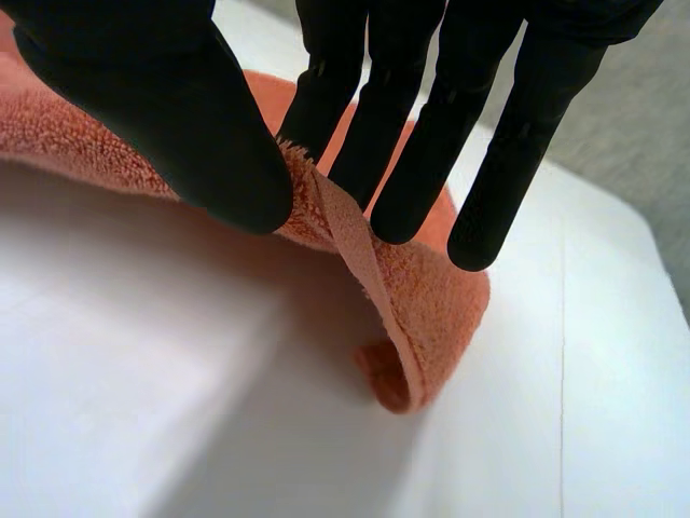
Is the gap between the camera and pixel (589, 141) smaller than 40 cm? (yes/no)
=> no
Give me the depth of pixel (39, 312). A rough figure will do.
=> 18 cm
distance from camera to pixel (670, 394)? A rough figure will do.
=> 30 cm
camera to pixel (616, 80) distance pls
A rough figure will do.
=> 53 cm
